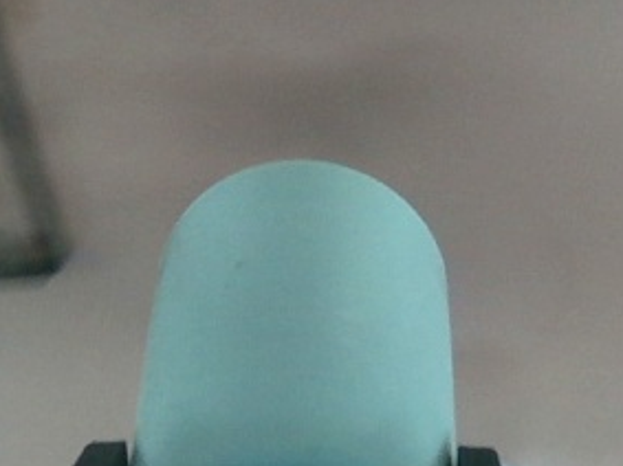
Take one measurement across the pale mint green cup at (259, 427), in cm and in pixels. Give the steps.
True size ~ 5.7 cm
Endpoints: (137, 427), (452, 427)
Size in pixels = 452 - 137 = 315 px
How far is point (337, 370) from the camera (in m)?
0.149
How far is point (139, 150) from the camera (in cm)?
38.9
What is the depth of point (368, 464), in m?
0.135
